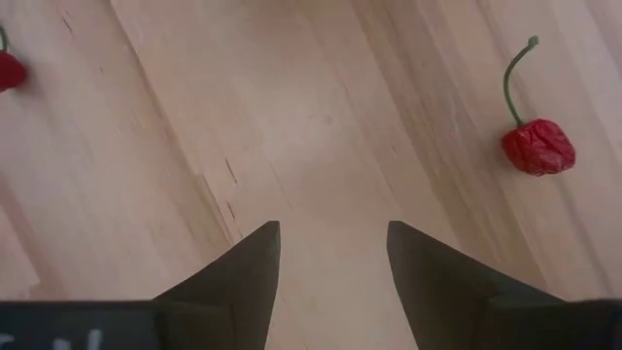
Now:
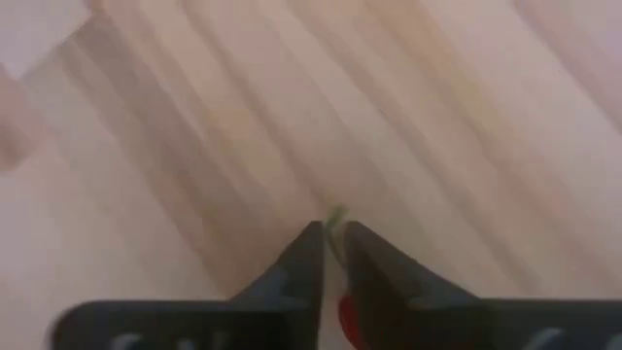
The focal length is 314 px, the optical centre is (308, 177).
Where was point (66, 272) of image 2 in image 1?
[279, 86]
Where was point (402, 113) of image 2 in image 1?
out of view
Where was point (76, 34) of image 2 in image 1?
out of view
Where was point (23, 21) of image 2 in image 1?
out of view
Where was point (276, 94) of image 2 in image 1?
out of view
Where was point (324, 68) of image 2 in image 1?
out of view
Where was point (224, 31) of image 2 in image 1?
out of view
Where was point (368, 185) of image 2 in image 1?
[546, 45]
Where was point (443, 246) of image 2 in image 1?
[599, 105]
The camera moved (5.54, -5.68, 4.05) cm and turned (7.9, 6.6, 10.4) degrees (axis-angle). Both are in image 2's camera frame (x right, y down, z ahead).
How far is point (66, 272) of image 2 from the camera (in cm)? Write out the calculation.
Match in image 1: (279, 86)
Lens distortion: small
With the camera's turn undone = (279, 86) rotated by (-7.9, -6.6, -10.4) degrees = (231, 140)
Parallax in x = 231 - 66 = 165 px
Pixels from centre = 231 - 308 = -77 px
Depth = (focal length * move right - pixels from centre * move ahead) / parallax = (314 * 5.54 - (-77) * 4.05) / 165 = (1739.56 - (-311.85)) / 165 = 2051.41 / 165 = 12.4 cm
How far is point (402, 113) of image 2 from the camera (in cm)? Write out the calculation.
Match in image 1: out of view, so can't triangulate
Depth ~ 11.2 cm
